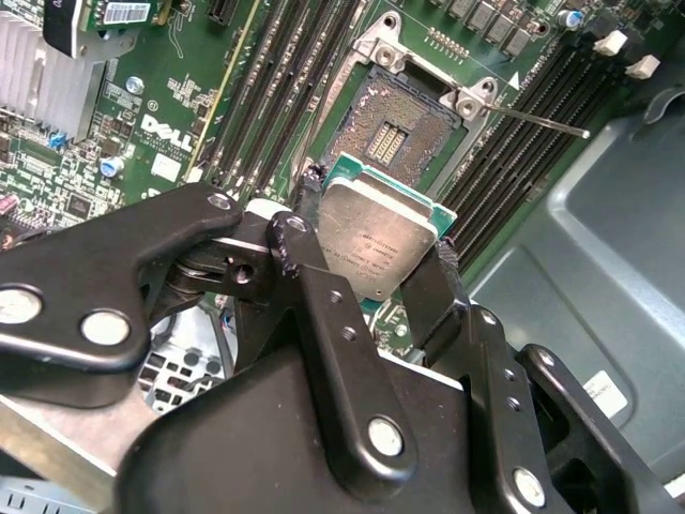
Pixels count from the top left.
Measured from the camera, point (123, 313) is 6.5 centimetres away.
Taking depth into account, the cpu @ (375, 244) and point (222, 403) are 9.3 centimetres apart.
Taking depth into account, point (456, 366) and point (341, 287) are 4.0 centimetres apart.
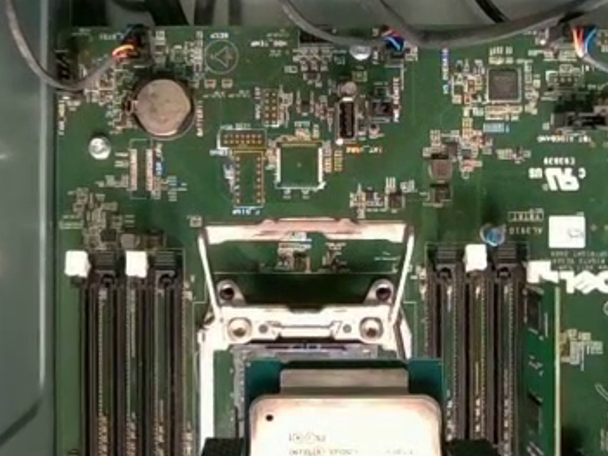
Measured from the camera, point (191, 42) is 24.4 centimetres away.
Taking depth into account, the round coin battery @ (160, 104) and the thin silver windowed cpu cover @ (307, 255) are 7.5 centimetres apart.
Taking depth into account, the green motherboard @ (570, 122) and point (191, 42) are 13.8 centimetres apart.
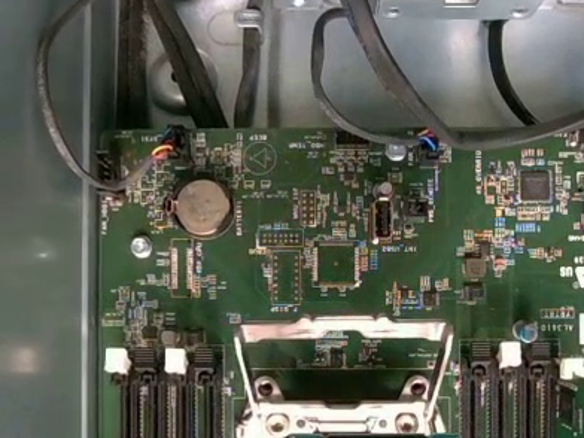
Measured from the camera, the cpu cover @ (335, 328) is 21.3 centimetres away.
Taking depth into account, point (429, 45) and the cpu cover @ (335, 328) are 11.7 centimetres apart.
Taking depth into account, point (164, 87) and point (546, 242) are 16.0 centimetres apart.
